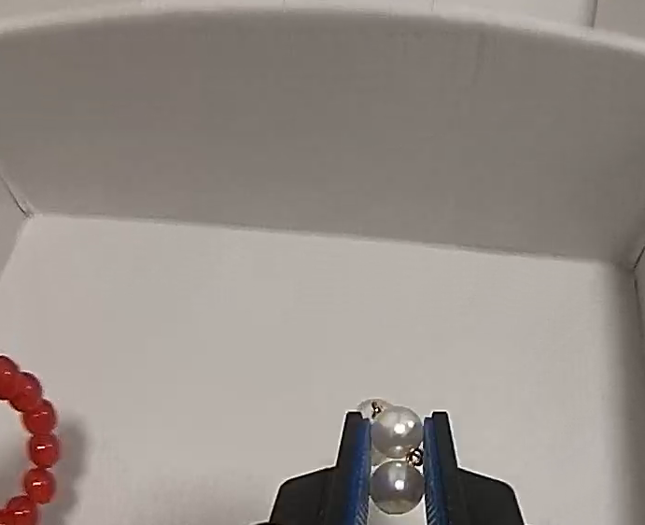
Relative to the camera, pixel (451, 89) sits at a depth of 19.4 centimetres.
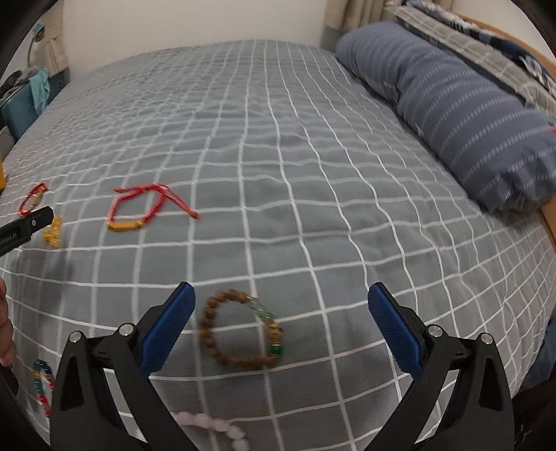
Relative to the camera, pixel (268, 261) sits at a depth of 17.1 centimetres.
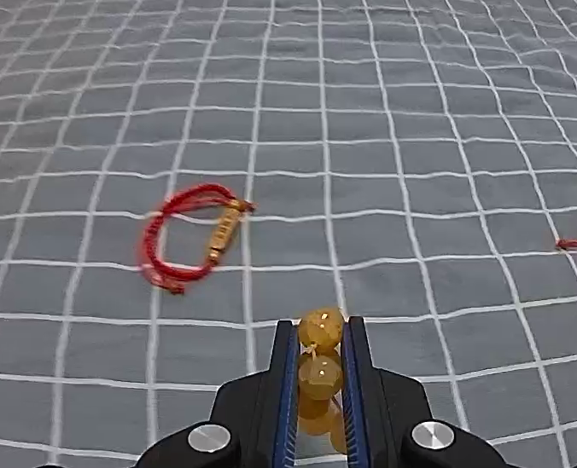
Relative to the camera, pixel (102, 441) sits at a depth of 22.3 centimetres.
